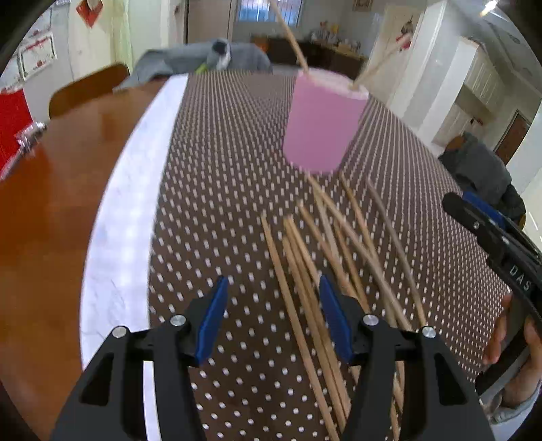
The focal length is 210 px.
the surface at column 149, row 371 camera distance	10.2 cm
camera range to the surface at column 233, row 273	15.8 cm
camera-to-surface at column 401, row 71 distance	192.7 cm
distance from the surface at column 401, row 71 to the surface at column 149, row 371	354.9 cm
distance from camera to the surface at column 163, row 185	19.6 cm
